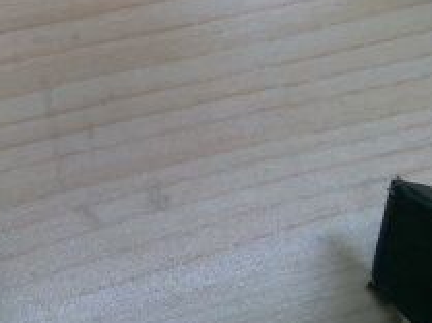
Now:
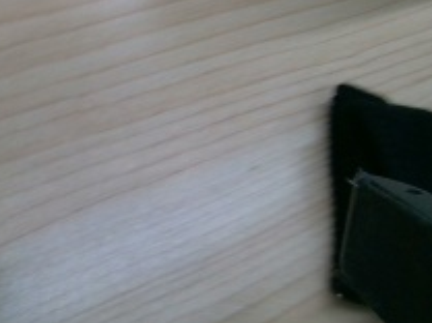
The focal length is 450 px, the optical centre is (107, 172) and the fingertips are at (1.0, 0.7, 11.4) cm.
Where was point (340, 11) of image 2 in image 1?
out of view
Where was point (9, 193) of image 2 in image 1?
[204, 195]
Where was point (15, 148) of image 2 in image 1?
[209, 141]
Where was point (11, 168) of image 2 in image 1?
[204, 166]
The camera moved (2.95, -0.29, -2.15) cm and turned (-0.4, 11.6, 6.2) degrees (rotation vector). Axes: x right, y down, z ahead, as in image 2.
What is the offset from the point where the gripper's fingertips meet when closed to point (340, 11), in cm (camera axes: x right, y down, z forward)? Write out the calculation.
Same point in image 1: out of view, so can't triangulate
Estimated depth ≈ 18.2 cm
Right of the camera = (x − centre x) × depth ÷ focal length = (340 − 107) × 18.2 ÷ 450 = 9.4 cm
Down from the camera = (y − centre y) × depth ÷ focal length = (11 − 172) × 18.2 ÷ 450 = -6.5 cm
From the fingertips = (right, down, depth) − fingertips = (9.4, -6.5, 18.2) − (1.0, 0.7, 11.4) = (8.4, -7.2, 6.8) cm
Is that point where the fingertips would close? no
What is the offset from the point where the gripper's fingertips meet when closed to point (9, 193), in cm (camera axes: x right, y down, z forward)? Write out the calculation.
Same point in image 1: (204, 195)
Lens distortion: small
With the camera's turn undone = (204, 195) rotated by (0.4, -11.6, -6.2) degrees = (113, 186)
Parallax in x = 113 − 9 = 104 px
Pixels from centre = 113 − 107 = 6 px
Depth = (focal length × move right − pixels from centre × move ahead) ÷ parallax = (450 × 2.95 − 6 × (-2.15)) ÷ 104 = (1327.5 − (-12.9)) ÷ 104 = 1340.4 ÷ 104 = 12.9 cm
Right of the camera = (x − centre x) × depth ÷ focal length = (9 − 107) × 12.9 ÷ 450 = -2.8 cm
Down from the camera = (y − centre y) × depth ÷ focal length = (193 − 172) × 12.9 ÷ 450 = 0.6 cm
From the fingertips = (right, down, depth) − fingertips = (-2.8, 0.6, 12.9) − (1.0, 0.7, 11.4) = (-3.8, -0.1, 1.5) cm
Is that point where the fingertips would close? no
